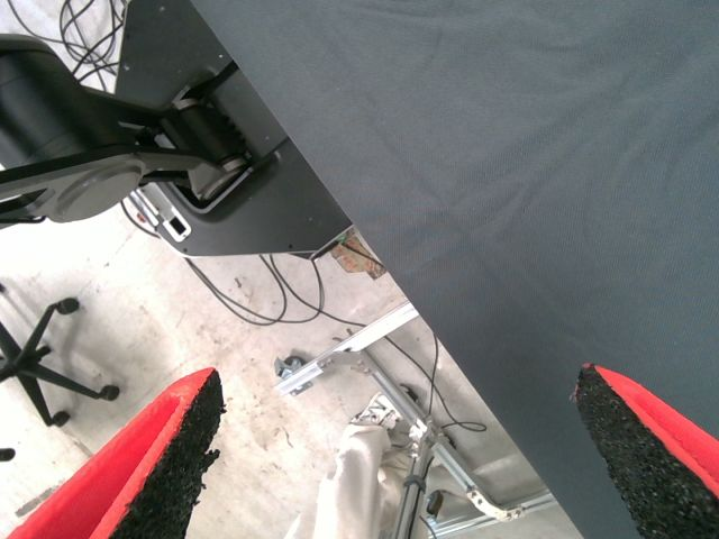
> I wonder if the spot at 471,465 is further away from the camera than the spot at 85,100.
yep
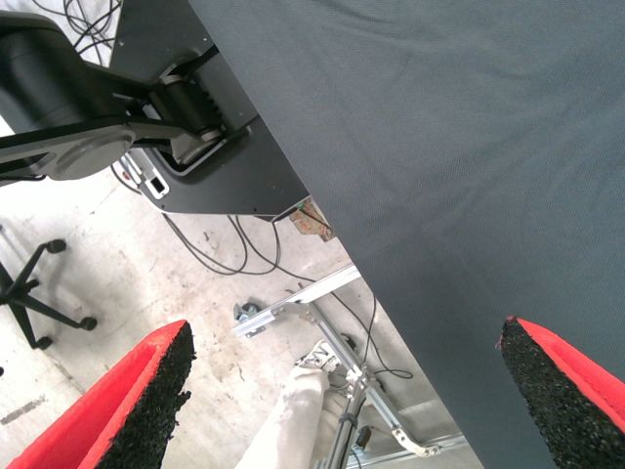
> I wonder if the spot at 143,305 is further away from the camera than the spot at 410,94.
yep
